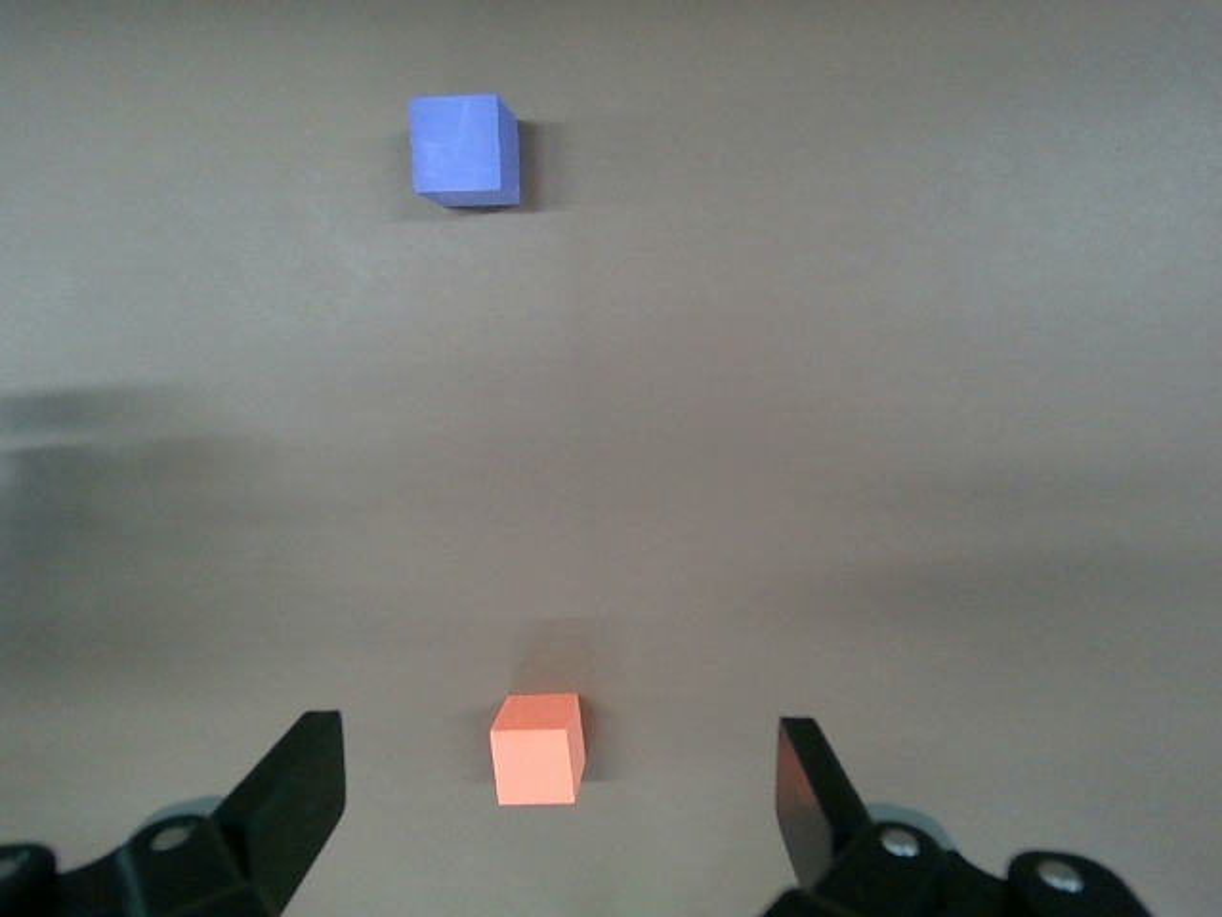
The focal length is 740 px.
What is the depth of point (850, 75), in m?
0.514
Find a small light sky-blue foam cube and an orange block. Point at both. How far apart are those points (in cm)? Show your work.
Small light sky-blue foam cube: pixel (464, 134), depth ~ 48.3 cm
Orange block: pixel (537, 730), depth ~ 56.1 cm
Difference across the image ~ 42.1 cm
Depth difference = 56.1 - 48.3 = 7.8 cm
Distance = sqrt(difference across the image**2 + depth difference**2) = sqrt(42.1**2 + 7.8**2) = 42.8 cm
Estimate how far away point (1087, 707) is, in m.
0.576
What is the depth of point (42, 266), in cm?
58.8
